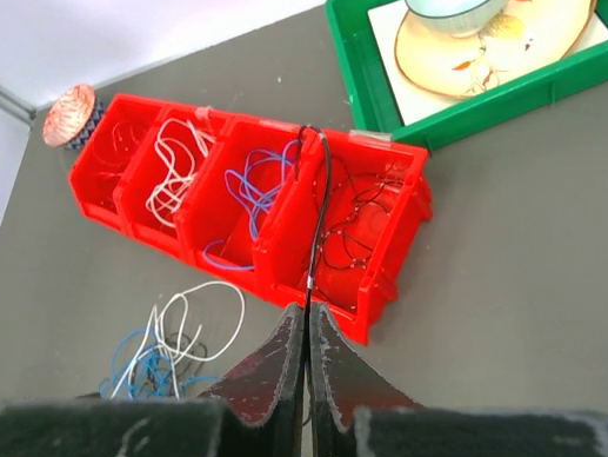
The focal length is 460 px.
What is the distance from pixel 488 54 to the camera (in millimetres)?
487

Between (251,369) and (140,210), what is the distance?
55.1 cm

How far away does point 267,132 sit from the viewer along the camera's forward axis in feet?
1.699

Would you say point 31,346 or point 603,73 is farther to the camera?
point 31,346

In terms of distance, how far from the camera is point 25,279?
0.734 metres

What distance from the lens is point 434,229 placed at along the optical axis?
1.514 ft

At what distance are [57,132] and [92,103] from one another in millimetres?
88

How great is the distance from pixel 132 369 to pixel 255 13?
1.803 feet

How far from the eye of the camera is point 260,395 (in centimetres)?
7.7

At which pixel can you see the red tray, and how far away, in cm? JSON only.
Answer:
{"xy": [396, 258], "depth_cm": 43.9}

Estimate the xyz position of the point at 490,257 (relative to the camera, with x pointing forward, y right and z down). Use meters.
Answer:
(0.424, 0.175, 0.027)

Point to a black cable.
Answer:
(322, 198)

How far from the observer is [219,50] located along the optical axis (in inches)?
29.43

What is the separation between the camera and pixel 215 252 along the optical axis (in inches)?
21.92

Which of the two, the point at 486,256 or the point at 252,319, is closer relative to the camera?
the point at 486,256

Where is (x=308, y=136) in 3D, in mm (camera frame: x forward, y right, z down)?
(479, 5, -94)

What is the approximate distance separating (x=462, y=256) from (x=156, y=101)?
1.439ft

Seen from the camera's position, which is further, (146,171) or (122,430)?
(146,171)

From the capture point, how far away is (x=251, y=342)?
0.504m
